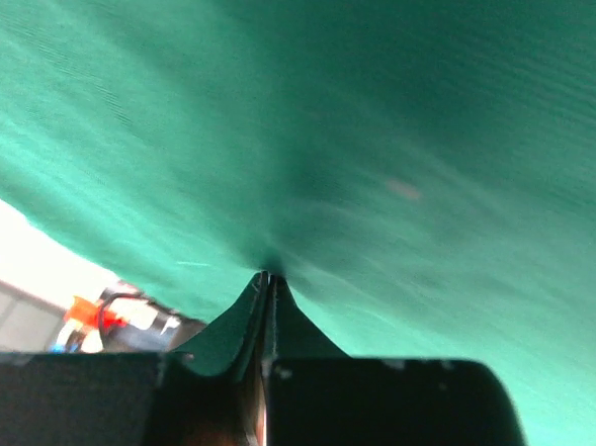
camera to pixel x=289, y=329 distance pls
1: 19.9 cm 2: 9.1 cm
2
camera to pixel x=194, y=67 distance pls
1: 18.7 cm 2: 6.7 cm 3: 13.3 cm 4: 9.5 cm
2
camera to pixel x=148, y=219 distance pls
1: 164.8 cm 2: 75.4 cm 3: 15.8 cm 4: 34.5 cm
3
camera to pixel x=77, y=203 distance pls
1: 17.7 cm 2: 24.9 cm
1
